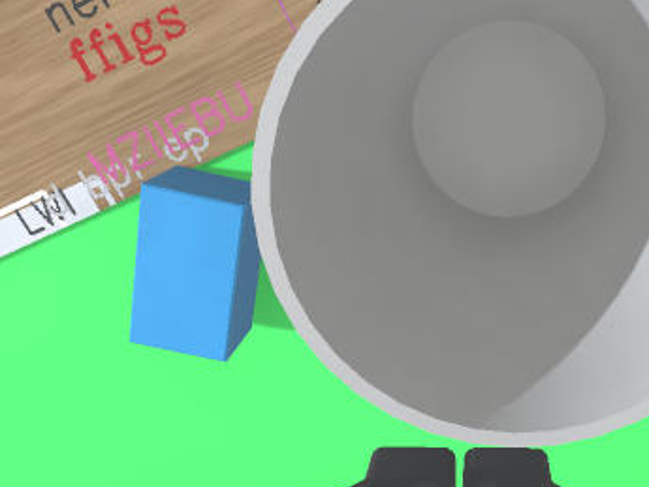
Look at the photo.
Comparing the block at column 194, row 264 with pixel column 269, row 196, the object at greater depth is the block at column 194, row 264.
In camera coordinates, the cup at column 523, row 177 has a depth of 232 millimeters.
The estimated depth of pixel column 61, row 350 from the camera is 284 millimeters.
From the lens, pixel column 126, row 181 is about 260 millimeters away.
